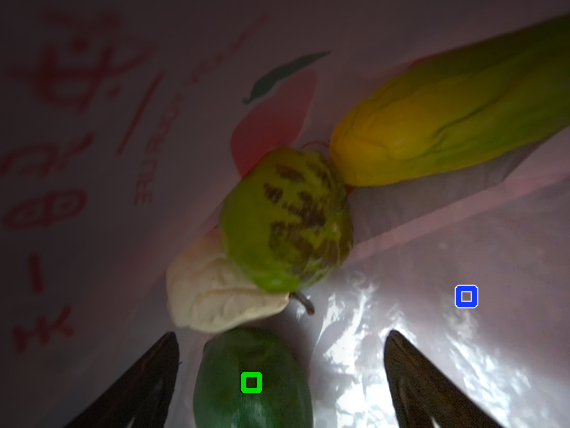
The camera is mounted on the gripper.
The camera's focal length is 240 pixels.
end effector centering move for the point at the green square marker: Left by 1.4 cm, then down by 5.2 cm.
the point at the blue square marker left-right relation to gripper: Right.
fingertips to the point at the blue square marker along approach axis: 2.9 cm.
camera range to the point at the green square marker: 13.2 cm.
